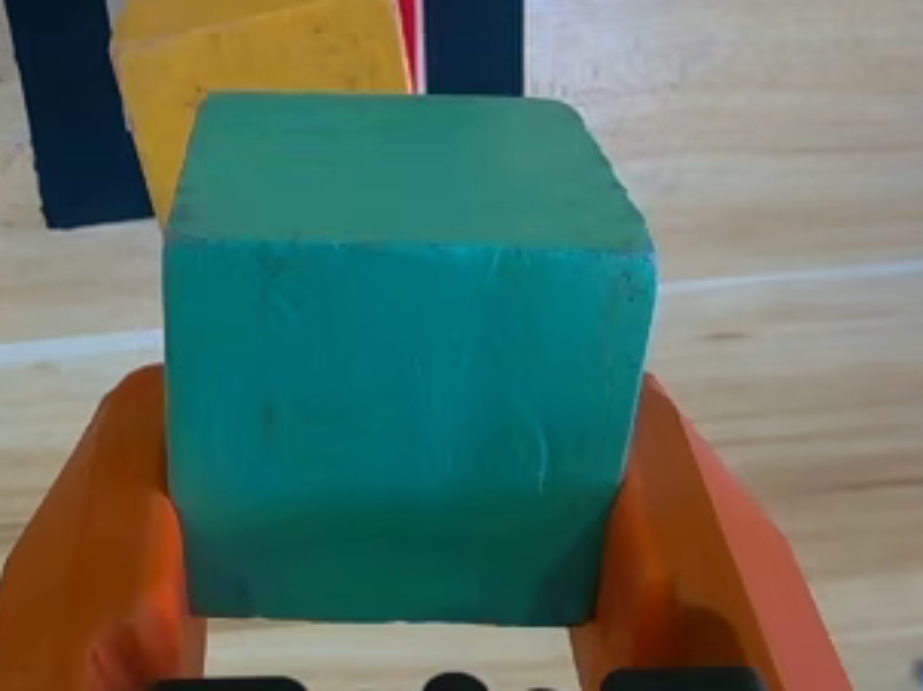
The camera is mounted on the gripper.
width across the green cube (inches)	1.6
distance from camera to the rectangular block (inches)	6.2
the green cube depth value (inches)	3.9
